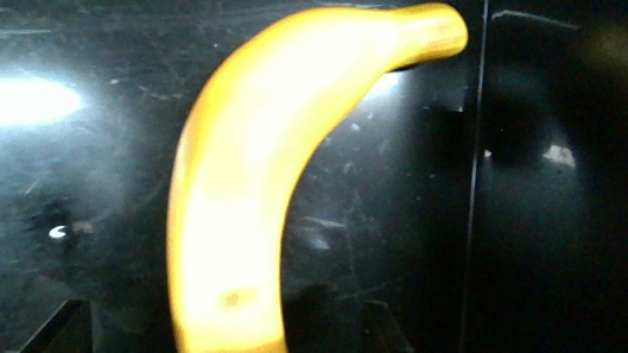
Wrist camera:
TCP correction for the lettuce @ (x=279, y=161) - not in this picture
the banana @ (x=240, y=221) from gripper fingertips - 6 centimeters
